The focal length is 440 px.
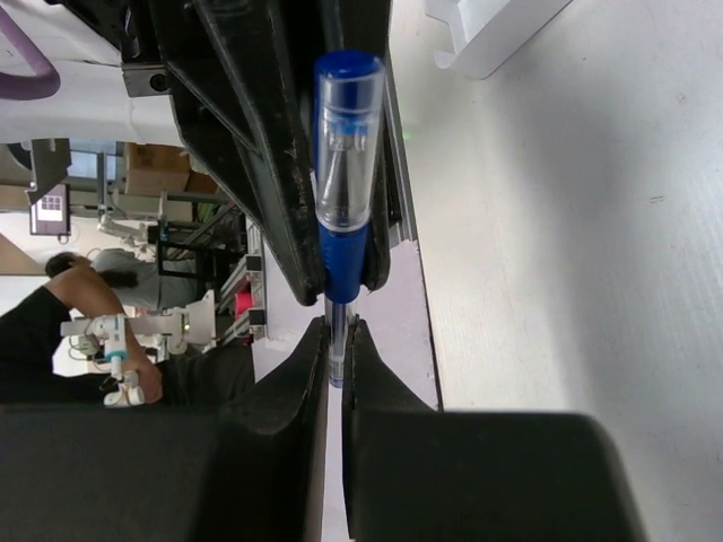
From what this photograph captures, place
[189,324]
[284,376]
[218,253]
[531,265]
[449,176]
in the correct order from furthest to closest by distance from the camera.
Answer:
1. [218,253]
2. [189,324]
3. [449,176]
4. [531,265]
5. [284,376]

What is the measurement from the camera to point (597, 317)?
25.1cm

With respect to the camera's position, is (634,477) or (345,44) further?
(634,477)

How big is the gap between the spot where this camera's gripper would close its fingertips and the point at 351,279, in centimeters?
4.7

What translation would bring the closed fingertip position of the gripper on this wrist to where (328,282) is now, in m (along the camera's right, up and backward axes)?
(-0.002, 0.015, 0.043)

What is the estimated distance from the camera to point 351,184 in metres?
0.08

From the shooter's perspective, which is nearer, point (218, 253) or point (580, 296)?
point (580, 296)

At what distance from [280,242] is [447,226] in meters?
0.28

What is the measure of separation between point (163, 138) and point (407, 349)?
0.28 meters

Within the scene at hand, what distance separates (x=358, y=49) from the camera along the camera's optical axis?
0.10 metres

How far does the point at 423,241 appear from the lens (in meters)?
0.40

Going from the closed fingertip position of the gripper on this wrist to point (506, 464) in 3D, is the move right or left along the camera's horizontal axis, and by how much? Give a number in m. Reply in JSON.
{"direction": "right", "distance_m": 0.016}

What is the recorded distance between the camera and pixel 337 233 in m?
0.09

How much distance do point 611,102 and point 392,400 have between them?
243 millimetres

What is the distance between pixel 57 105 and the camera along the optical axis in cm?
33.2

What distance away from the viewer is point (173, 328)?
3.607 ft

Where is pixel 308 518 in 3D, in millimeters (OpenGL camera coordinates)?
(-9, -41, -74)

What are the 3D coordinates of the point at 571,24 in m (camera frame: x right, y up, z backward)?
(0.128, 0.156, -0.269)

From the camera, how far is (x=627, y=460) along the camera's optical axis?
0.23 m

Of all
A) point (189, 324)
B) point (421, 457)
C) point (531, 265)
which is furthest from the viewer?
point (189, 324)

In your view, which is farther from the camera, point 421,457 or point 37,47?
point 37,47

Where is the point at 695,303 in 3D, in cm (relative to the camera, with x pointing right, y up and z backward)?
(15.8, -1.2, -20.7)

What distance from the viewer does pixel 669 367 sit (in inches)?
8.55

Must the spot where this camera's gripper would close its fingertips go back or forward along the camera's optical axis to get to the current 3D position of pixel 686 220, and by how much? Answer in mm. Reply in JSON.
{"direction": "forward", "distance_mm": 62}

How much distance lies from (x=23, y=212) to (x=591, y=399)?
3910mm

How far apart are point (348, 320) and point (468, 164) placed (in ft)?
0.86

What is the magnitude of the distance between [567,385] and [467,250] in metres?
0.13
